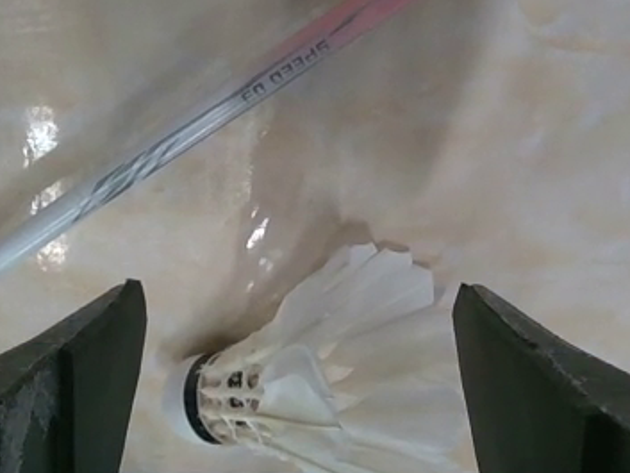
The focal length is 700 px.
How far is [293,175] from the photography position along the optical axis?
163mm

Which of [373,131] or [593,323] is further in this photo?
[593,323]

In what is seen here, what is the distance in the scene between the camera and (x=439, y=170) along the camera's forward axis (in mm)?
166

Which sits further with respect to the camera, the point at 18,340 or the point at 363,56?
the point at 18,340

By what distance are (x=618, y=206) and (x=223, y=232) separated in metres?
0.103

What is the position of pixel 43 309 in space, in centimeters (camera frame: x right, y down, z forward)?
(-7.5, 2.0, 19.3)

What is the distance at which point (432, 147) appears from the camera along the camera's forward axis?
0.526 feet

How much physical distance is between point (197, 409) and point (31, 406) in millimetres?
111

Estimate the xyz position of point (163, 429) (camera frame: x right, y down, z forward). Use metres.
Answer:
(-0.054, 0.069, 0.253)

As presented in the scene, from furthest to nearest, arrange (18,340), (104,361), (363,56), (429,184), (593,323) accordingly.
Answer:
(593,323) > (18,340) > (429,184) > (363,56) > (104,361)

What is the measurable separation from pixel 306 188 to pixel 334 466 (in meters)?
0.065

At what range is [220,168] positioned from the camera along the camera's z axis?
15.9cm

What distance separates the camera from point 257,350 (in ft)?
0.595

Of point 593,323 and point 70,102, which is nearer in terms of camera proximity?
point 70,102

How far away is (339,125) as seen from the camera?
0.153 meters

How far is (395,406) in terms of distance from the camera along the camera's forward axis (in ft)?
0.628

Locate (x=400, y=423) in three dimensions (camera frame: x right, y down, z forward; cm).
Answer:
(2.3, 5.0, 18.8)

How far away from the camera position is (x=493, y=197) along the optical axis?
6.90 inches

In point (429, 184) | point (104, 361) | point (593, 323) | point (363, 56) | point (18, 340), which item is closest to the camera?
point (104, 361)

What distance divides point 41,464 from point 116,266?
0.094m

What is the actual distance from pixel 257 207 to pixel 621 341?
142 millimetres

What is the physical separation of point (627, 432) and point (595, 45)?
9.3 cm

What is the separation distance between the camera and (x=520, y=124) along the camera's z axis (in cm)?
15.8
